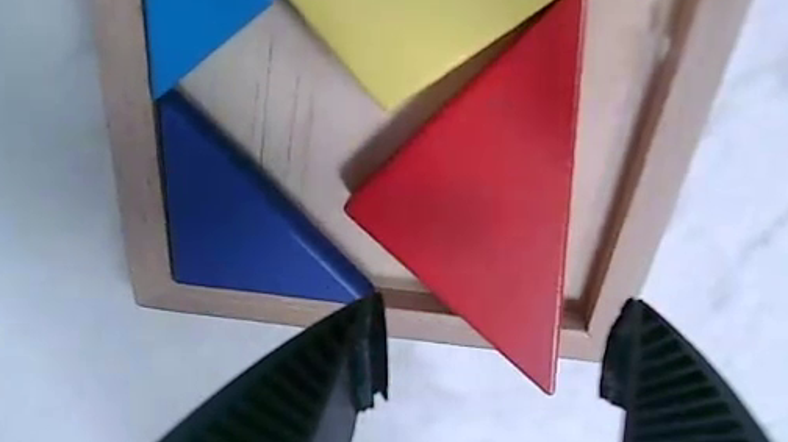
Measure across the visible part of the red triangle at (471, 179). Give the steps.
Actual size ≈ 4.4 cm
Edge pixels: (372, 172), (573, 188)
Size in the image = sqrt((573 - 372)^2 + (188 - 172)^2) = 202 px
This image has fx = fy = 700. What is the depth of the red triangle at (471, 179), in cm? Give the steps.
Distance = focal length * actual size / size in the image = 700 * 4.4 / 202 = 15.2 cm
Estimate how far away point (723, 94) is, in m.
0.15
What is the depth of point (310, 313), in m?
0.18
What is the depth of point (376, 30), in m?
0.14
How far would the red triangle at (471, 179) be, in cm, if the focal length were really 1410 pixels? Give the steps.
Distance = focal length * actual size / size in the image = 1410 * 4.4 / 202 = 30.7 cm
